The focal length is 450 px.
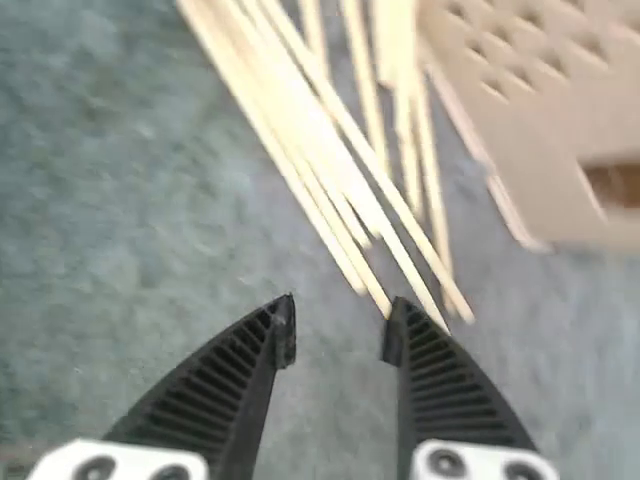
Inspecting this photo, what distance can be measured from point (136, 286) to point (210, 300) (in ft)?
0.094

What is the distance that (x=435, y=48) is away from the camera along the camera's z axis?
0.196 m

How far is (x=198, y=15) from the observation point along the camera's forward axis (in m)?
0.175

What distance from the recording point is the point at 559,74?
14.9 centimetres

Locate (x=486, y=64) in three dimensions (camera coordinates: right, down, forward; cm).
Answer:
(6.1, -6.8, 17.6)

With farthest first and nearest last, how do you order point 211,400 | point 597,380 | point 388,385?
point 597,380 > point 388,385 > point 211,400

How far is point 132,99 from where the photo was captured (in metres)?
0.172

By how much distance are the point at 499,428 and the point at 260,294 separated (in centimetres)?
12.4

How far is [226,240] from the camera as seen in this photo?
18.6cm

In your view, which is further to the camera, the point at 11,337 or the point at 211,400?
the point at 11,337

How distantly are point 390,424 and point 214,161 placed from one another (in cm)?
14.3

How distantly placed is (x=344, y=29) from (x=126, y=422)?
0.170m

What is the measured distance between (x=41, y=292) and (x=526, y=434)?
0.168 meters

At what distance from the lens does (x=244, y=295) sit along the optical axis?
0.190 m

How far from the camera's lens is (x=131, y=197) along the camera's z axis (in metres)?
0.175

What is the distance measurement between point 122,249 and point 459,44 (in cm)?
15.6

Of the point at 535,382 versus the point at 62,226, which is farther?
the point at 535,382

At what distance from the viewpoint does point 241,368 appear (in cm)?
10.2

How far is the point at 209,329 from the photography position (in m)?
0.187

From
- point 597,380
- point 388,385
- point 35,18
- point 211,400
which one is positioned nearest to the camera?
point 211,400

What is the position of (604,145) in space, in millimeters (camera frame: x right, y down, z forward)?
(91, -32, 151)

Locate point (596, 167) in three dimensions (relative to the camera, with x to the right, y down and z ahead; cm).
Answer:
(9.4, -2.6, 16.0)

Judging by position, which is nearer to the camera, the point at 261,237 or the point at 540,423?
the point at 261,237
